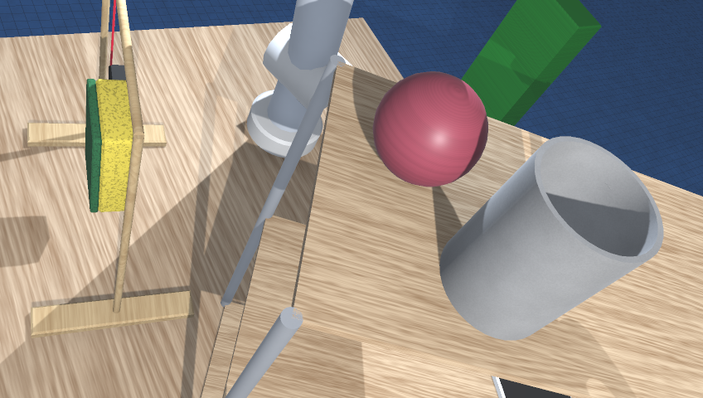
Input: I need to know which of the ball at (x=430, y=128) and the mug at (x=538, y=251) is farther from the camera.
Output: ball
Input: Distance between the ball at (x=430, y=128) and the sponge at (x=108, y=143) please
(in inches) Number only.
Output: 9.2
Input: Compute the depth of pixel (x=421, y=276) in camera coordinates. (in inches) Number only.
Output: 12.4
Input: What's the z-distance of the sponge at (x=108, y=143) from the camera, in inches? Number only.
Output: 16.0
Input: For this image, is pixel (x=515, y=160) less than 7 in away from the camera? (yes/no)
Output: no
Input: Depth difference? pixel (x=267, y=84) vs. pixel (x=99, y=314). (in inches) Number only.
Output: 11.7
Input: Along the optical axis, what's the offset from pixel (x=545, y=178) to pixel (x=147, y=322), in inches? Number only.
Output: 13.0
Input: So how far away from us is pixel (x=141, y=130) in this picture, in inches? Number only.
Output: 15.6
